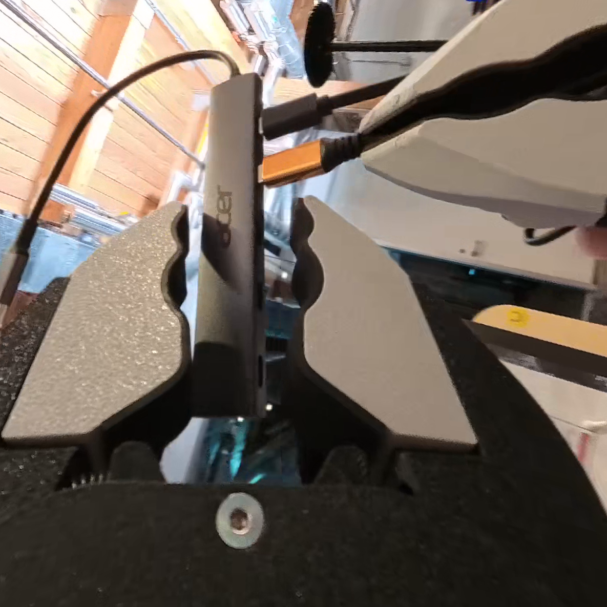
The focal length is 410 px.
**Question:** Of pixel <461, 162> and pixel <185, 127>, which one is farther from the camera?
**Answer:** pixel <185, 127>

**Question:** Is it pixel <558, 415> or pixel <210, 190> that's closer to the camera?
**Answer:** pixel <210, 190>

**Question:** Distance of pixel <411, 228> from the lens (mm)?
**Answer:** 4235 mm

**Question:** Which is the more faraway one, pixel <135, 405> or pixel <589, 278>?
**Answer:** pixel <589, 278>

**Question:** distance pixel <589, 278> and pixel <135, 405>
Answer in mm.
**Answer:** 4458 mm

